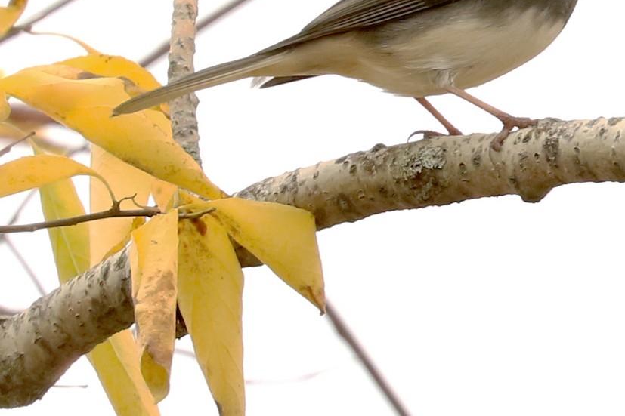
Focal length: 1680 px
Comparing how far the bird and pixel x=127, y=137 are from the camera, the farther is the bird.
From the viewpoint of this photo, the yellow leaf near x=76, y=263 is 385 mm away.
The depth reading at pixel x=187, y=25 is 424 mm.
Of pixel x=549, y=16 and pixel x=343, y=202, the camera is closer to pixel x=343, y=202.
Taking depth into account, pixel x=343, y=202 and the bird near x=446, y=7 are 122 mm apart.
